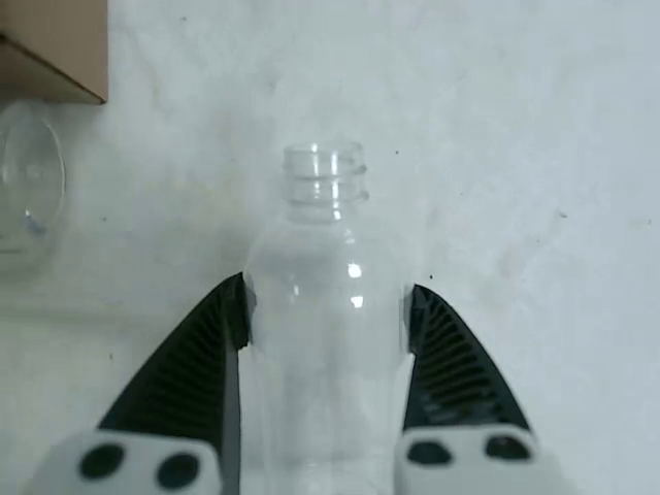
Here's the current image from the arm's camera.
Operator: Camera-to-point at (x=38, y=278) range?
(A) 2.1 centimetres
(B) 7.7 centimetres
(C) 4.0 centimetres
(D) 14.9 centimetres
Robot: (D)
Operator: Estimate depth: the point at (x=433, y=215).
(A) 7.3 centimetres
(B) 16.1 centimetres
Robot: (B)
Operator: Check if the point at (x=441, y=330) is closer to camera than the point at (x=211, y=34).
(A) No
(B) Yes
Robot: (B)
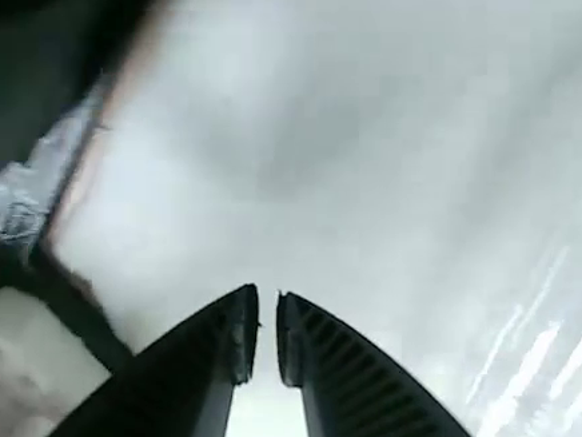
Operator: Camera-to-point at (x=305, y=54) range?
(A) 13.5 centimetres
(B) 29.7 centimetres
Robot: (A)
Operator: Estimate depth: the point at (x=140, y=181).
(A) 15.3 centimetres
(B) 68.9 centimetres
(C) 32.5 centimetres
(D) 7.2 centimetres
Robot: (A)
